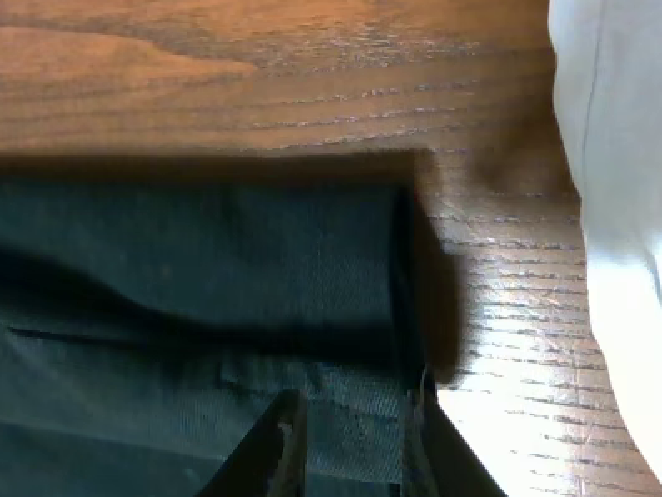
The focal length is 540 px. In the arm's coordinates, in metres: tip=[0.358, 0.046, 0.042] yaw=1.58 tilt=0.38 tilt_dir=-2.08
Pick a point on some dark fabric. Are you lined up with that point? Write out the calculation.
Dark fabric: at (77, 326)
Where the gripper would land: (418, 322)
Gap right in the image ≈ -0.113 m
Gap up in the image ≈ -0.016 m
Image right, in the arm's axes = (cos(yaw), sin(yaw)) = (cos(1.58), sin(1.58)) = (-0.009, 1.000)
Image up, in the arm's axes = (-sin(yaw), cos(yaw)) = (-1.000, -0.009)
Move = gap right × image right + gap up × image up = -0.113 × (-0.009, 1.000) + (-0.016) × (-1.000, -0.009) = (0.017, -0.113) m
New position = tip + move = (0.358, 0.046) + (0.017, -0.113) = (0.375, -0.067) m
Distance to move = √(0.017² + (-0.113)²) = 0.114 m
Lined up (within 0.02 m)? 0.114 ≥ 0.02, so no
